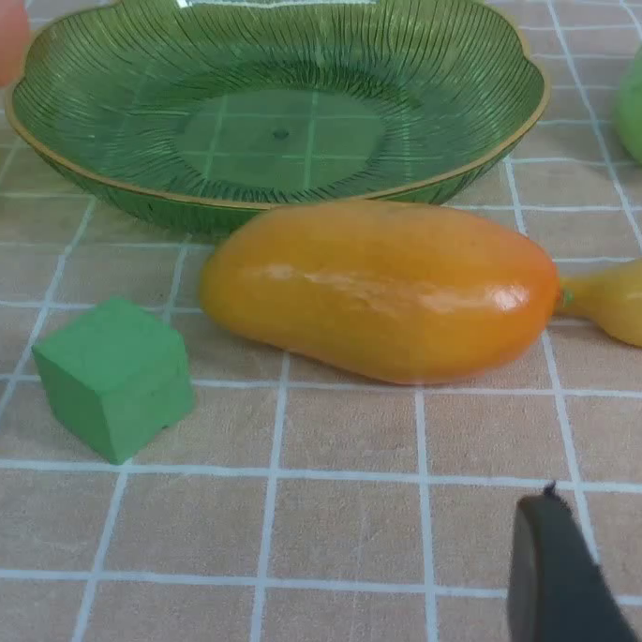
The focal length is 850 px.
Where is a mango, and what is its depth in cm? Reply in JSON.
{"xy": [380, 286], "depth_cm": 26.9}
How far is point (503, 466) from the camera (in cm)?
27.6
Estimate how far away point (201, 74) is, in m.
0.472
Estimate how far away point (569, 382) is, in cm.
30.3
